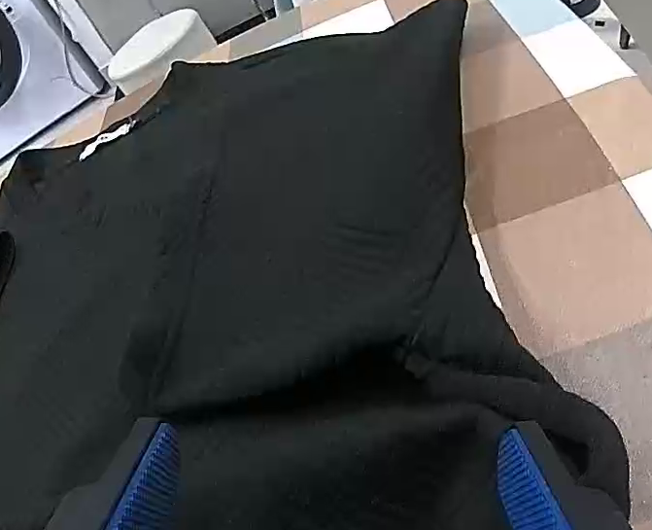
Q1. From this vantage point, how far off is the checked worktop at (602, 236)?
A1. 21.6 cm

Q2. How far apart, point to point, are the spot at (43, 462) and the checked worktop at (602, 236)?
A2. 26.8 cm

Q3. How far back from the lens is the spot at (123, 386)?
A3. 25.5 cm

